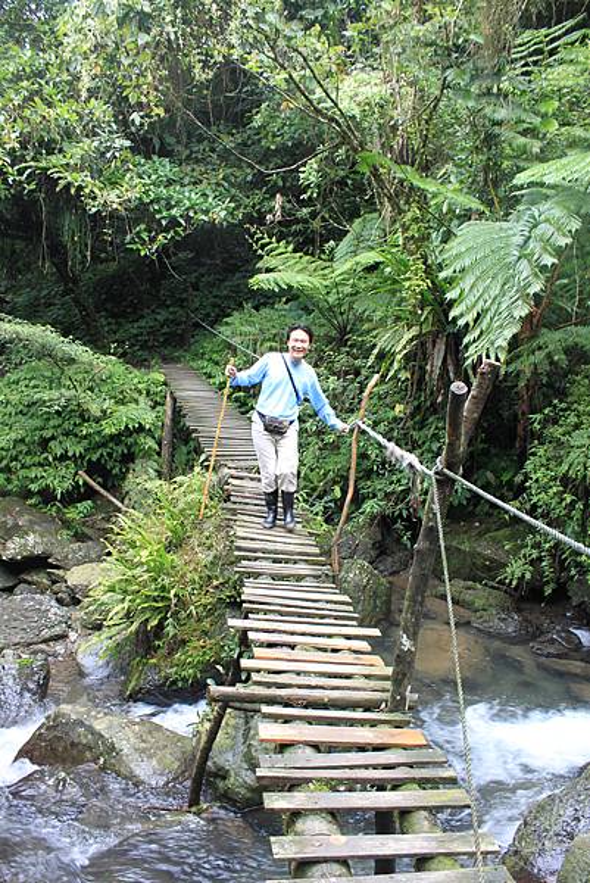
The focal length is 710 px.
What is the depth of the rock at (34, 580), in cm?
747.7
